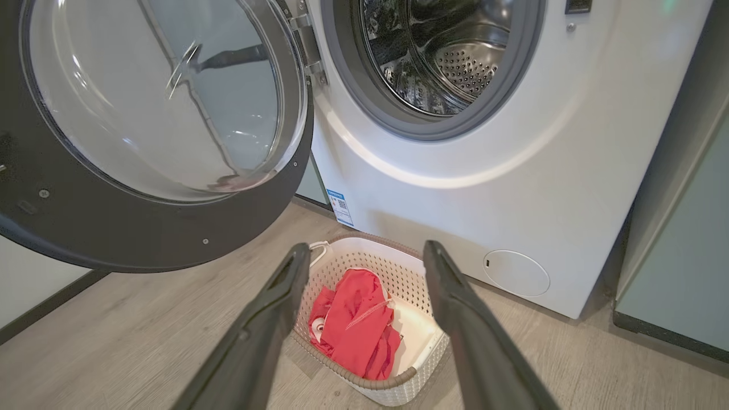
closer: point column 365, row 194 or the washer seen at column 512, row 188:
The washer seen at column 512, row 188.
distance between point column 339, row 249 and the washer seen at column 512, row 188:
33.9 cm.
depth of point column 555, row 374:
42.7 cm.
